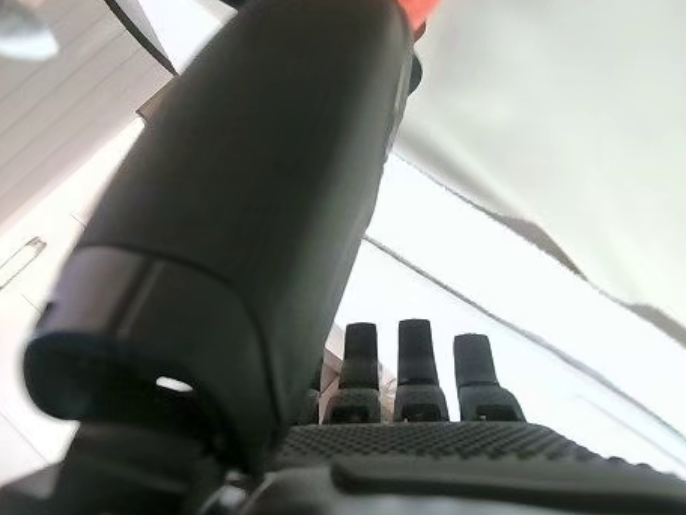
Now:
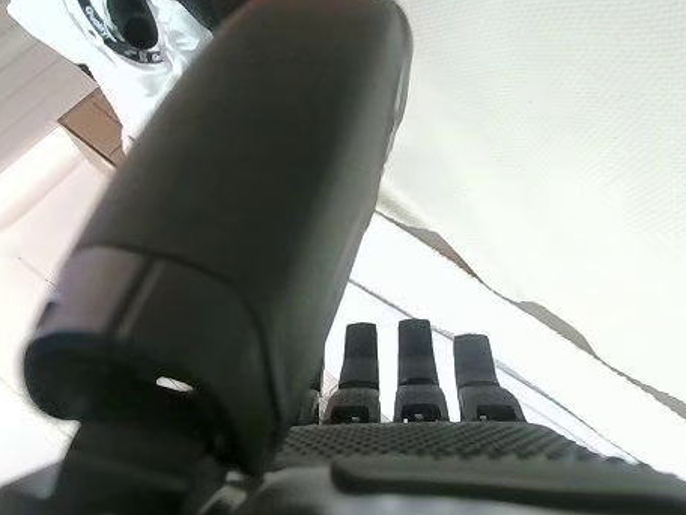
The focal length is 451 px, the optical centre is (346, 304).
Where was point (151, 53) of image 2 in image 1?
hidden
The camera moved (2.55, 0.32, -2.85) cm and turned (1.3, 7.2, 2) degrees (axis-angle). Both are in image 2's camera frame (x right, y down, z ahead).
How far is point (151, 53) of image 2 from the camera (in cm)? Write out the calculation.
In image 1: hidden, so can't triangulate
Estimated depth ≈ 42.2 cm
